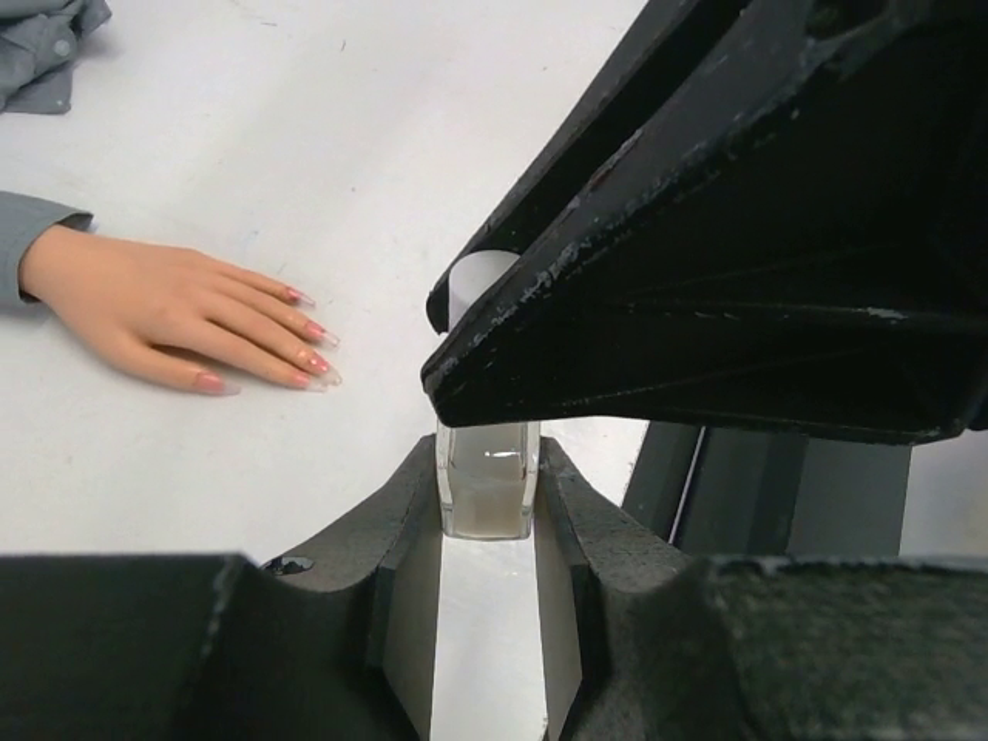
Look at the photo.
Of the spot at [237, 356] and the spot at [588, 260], the spot at [588, 260] is higher.
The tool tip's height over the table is 21.2 cm.
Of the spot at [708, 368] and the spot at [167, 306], the spot at [708, 368] is higher.
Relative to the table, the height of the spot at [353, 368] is 0.0 cm.
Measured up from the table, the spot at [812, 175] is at 30.5 cm.
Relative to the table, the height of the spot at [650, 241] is 29.5 cm.
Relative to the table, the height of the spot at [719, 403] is 26.9 cm.
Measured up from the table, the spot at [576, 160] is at 28.7 cm.
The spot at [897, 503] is 0.0 cm above the table.
